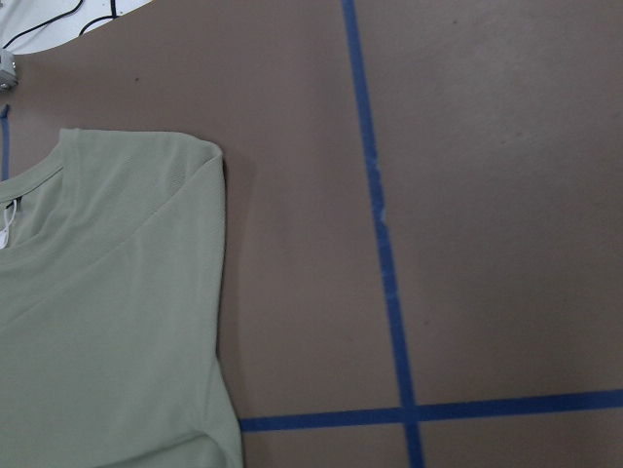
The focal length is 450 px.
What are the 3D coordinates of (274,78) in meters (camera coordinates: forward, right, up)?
(0.382, -0.032, 0.130)

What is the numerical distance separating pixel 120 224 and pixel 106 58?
179 mm

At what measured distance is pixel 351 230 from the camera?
1.098 feet

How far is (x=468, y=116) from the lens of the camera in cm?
31.7

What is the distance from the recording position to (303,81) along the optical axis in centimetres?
37.1

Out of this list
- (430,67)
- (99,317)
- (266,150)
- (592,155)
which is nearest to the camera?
(592,155)

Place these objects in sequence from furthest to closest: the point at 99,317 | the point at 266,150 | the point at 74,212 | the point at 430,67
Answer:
the point at 74,212 > the point at 99,317 > the point at 266,150 > the point at 430,67

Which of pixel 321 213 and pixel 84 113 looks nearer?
pixel 321 213

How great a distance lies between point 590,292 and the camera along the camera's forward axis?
273 millimetres

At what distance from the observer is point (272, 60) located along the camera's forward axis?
386 mm

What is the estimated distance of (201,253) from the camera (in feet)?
1.236

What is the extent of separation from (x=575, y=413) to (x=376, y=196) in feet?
0.608

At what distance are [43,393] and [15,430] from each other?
0.049 metres

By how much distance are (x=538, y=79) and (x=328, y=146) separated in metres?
0.153

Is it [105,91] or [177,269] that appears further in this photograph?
[105,91]

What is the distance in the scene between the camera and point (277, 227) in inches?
14.10

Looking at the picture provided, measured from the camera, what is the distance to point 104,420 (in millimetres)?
379

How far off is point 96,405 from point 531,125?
0.408 m

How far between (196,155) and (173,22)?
0.143 meters

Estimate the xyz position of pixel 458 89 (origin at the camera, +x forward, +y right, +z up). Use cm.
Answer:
(32.2, 10.5, 10.3)

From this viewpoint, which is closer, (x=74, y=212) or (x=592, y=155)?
(x=592, y=155)

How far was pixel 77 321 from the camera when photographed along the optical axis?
0.416 metres

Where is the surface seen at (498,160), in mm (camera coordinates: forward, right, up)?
(304, 126, 49)
